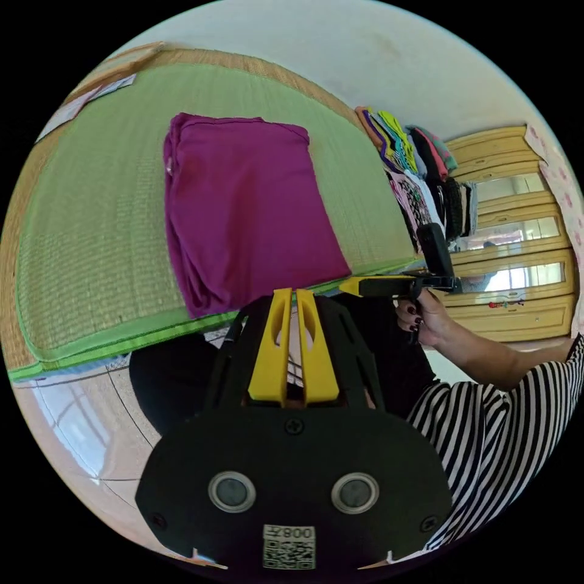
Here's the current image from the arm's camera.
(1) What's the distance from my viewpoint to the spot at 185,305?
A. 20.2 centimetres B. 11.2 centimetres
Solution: A. 20.2 centimetres
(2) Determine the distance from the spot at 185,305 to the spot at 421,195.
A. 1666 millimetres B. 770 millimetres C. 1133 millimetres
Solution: C. 1133 millimetres
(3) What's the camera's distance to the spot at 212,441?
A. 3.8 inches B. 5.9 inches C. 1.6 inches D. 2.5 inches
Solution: C. 1.6 inches
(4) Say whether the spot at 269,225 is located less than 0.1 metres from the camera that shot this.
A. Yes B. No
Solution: B. No
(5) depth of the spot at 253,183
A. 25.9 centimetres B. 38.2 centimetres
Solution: A. 25.9 centimetres
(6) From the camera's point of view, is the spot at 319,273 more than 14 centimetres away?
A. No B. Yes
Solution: B. Yes
